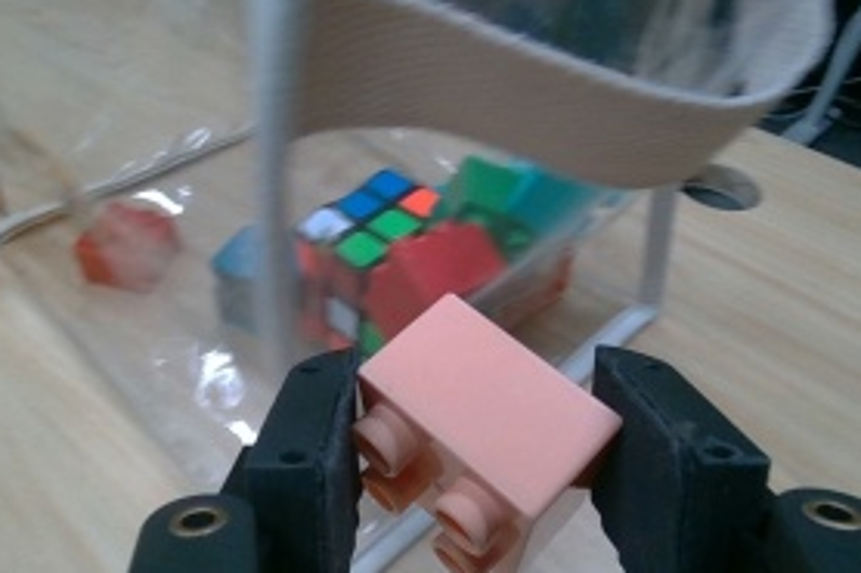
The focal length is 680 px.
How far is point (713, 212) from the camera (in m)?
0.363
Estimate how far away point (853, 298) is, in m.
0.321
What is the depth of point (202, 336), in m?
0.280
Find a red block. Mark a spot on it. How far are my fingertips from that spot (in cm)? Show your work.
Where the fingertips would meet: at (474, 392), depth: about 11.2 cm
Red block: at (447, 261), depth: about 20.2 cm
Forward = object depth - fingertip depth = 20.2 - 11.2 = 9.0 cm
Right of the fingertips: about -0.1 cm
Down from the fingertips: about -3.4 cm
Straight-line distance = sqrt(forward^2 + right^2 + down^2) = sqrt(9.0^2 + (-0.1)^2 + (-3.4)^2) = 9.6 cm
